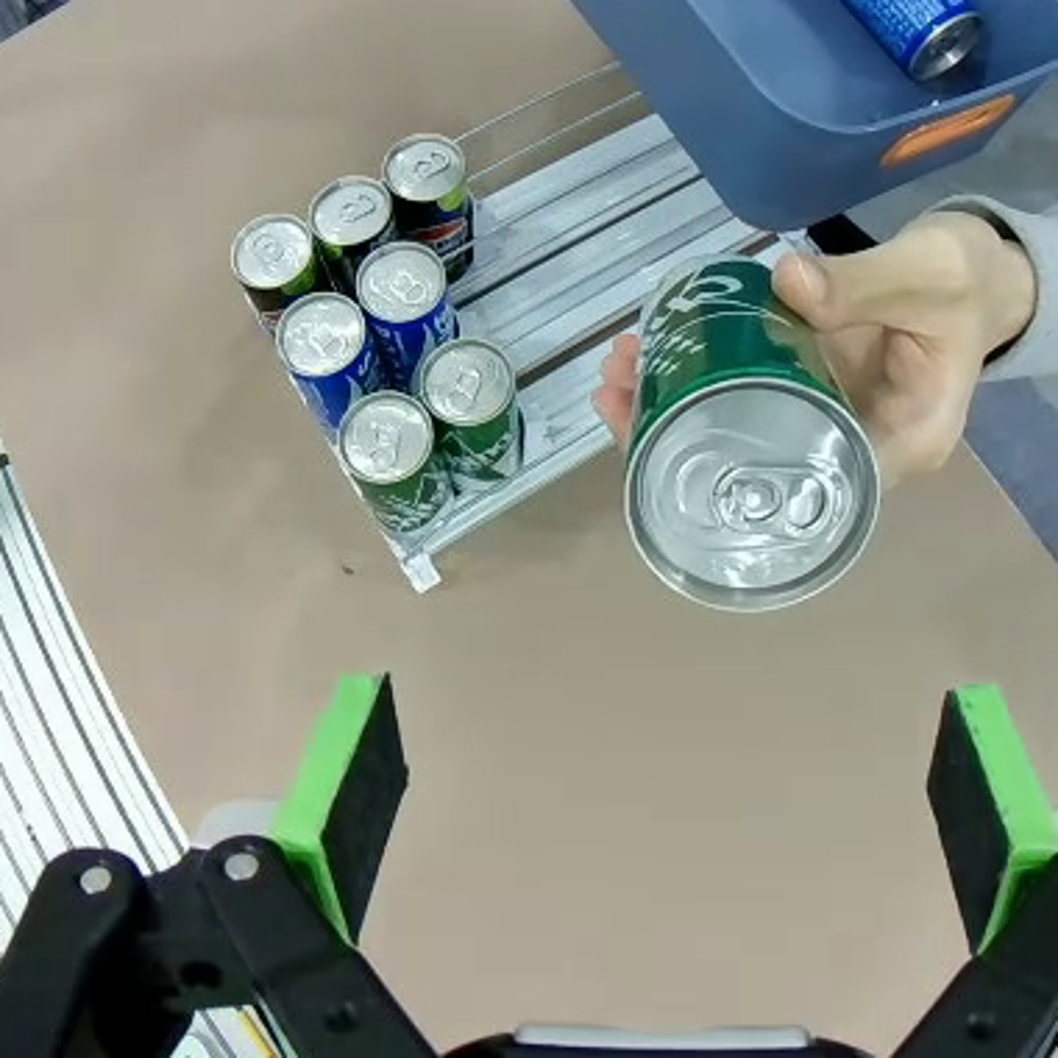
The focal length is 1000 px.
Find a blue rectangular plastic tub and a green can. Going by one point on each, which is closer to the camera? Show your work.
Blue rectangular plastic tub: at (803, 143), depth: about 41.2 cm
Green can: at (753, 477), depth: about 22.2 cm
Comparison: 22.2 < 41.2
Closer: green can
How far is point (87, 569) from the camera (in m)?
0.614
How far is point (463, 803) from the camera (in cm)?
58.8
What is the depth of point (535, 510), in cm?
65.8
